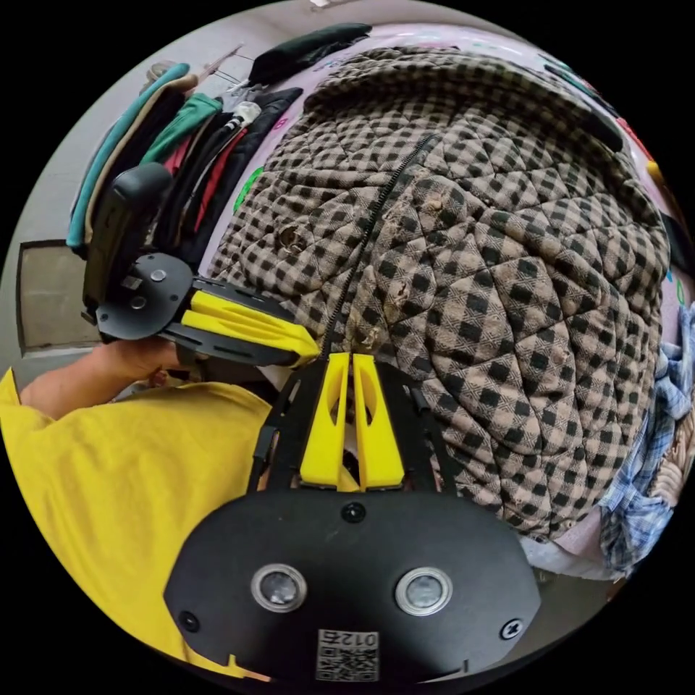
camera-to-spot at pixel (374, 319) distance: 6 inches
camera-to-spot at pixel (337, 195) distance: 7 inches
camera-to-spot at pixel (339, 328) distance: 7 inches
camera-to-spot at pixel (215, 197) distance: 13 inches
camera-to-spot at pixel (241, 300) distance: 6 inches
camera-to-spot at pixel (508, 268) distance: 4 inches
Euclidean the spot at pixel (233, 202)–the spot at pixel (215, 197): 4 inches
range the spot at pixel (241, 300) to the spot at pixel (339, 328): 3 inches
